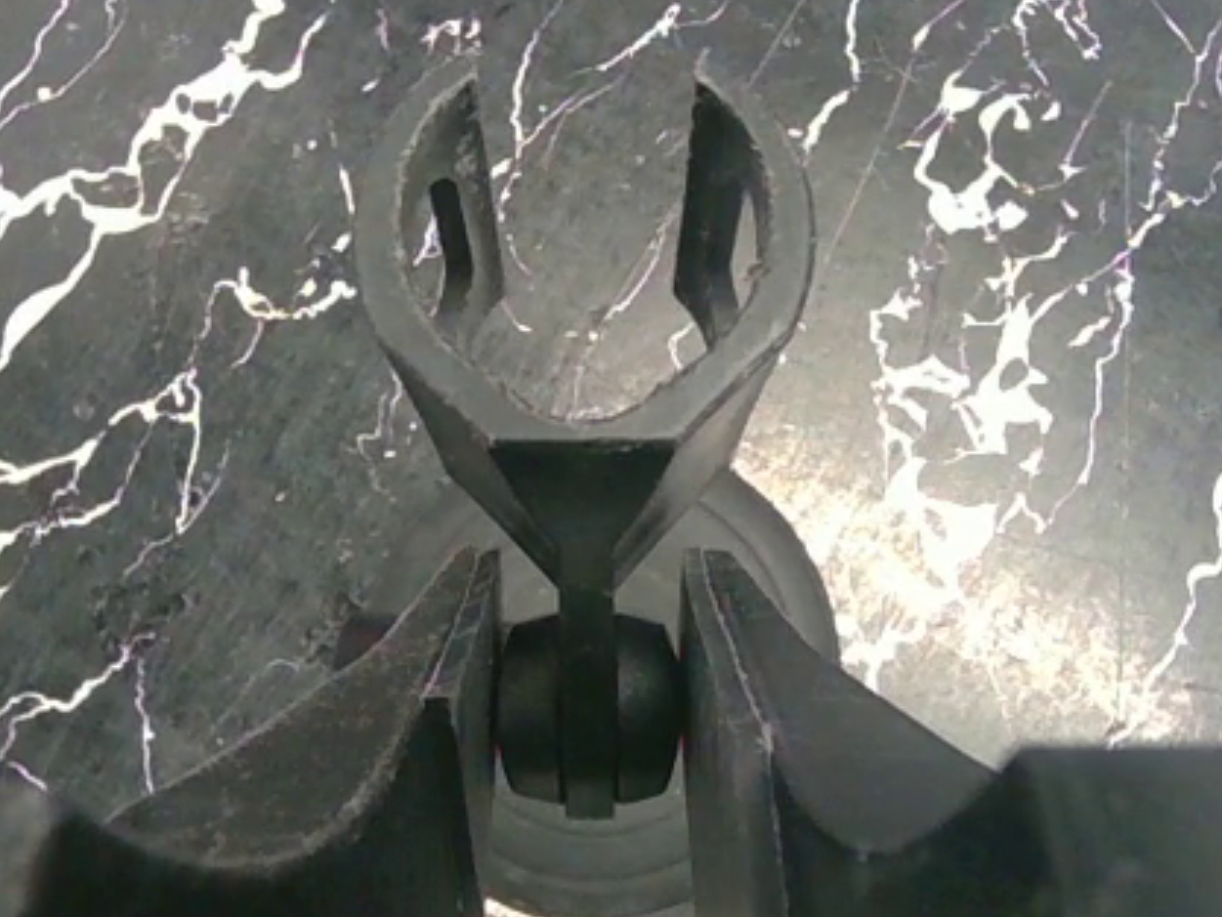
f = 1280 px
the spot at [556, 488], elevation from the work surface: 20.2 centimetres
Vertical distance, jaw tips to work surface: 16.7 centimetres
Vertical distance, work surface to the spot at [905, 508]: 0.0 centimetres
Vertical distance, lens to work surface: 31.8 centimetres
